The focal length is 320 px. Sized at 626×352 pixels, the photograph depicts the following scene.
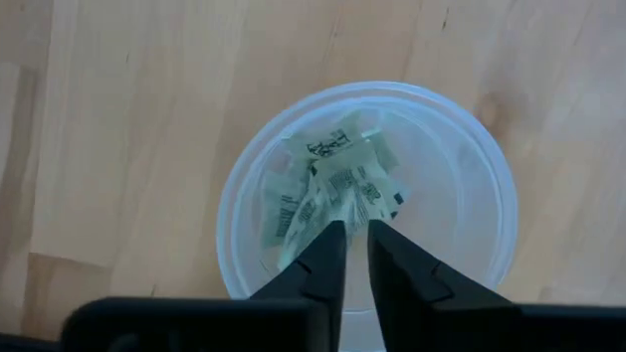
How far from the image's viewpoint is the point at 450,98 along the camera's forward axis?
0.625ft

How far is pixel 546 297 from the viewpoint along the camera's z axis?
0.223 m

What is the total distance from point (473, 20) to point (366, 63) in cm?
6.7

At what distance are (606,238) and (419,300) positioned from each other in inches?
9.49

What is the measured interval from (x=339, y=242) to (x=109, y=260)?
0.166 m

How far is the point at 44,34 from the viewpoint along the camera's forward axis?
0.545 ft

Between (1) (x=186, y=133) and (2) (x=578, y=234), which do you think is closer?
(1) (x=186, y=133)

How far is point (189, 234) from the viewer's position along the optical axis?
0.191m

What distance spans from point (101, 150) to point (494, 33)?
23.3 centimetres

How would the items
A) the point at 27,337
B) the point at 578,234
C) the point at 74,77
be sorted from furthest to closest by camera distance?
the point at 578,234
the point at 27,337
the point at 74,77

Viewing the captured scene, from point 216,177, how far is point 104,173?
2.42 inches

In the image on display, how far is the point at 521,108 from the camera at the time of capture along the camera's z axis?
19.5 centimetres

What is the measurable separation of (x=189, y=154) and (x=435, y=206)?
150 mm

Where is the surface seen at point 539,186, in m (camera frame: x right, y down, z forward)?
(0.148, 0.007, 0.206)

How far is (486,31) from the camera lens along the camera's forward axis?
18.5 cm

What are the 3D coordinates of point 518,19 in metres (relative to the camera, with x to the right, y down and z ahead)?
(0.119, -0.091, 0.186)

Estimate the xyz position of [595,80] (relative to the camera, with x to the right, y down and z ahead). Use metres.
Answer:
(0.175, -0.059, 0.196)

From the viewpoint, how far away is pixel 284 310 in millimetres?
35

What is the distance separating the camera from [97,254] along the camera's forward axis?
0.616ft

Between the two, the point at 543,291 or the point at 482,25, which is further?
the point at 543,291

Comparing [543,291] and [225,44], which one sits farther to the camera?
[543,291]

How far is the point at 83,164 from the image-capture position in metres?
0.178

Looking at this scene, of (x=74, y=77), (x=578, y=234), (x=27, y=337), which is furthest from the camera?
(x=578, y=234)
